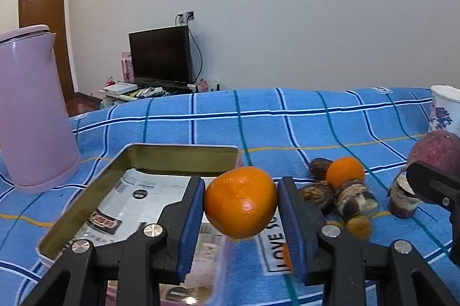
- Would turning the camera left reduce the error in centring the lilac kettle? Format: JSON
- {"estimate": "yes"}
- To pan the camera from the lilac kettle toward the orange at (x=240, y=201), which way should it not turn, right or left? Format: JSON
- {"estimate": "left"}
